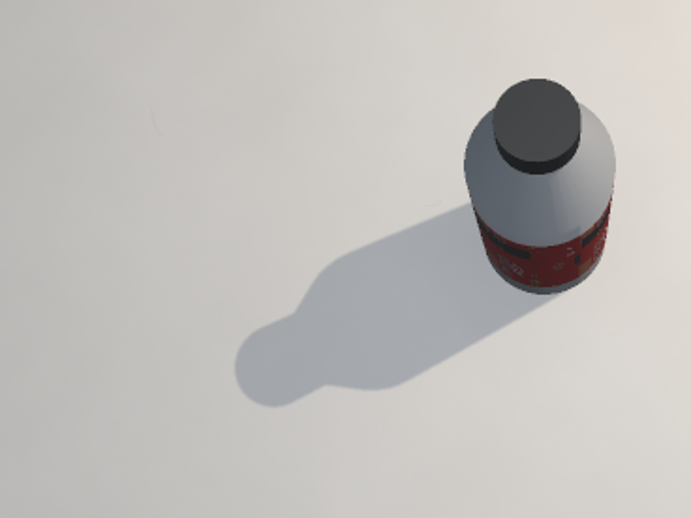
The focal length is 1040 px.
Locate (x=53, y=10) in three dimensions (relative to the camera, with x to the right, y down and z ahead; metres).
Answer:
(-0.143, -0.124, 0.560)

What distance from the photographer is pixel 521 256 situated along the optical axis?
412 mm

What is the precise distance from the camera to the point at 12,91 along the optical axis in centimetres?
55.2

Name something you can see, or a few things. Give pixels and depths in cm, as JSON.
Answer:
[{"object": "bottle", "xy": [541, 186], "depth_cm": 36.2}]

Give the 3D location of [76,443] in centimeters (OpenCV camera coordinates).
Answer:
(-12.0, 8.5, 49.9)

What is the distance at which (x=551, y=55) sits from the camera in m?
0.501

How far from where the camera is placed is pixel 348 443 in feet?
1.551

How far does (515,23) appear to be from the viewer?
0.509 m

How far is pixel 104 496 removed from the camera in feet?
1.606

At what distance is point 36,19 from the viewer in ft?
1.838

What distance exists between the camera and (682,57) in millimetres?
487

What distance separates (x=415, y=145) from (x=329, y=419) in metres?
0.136
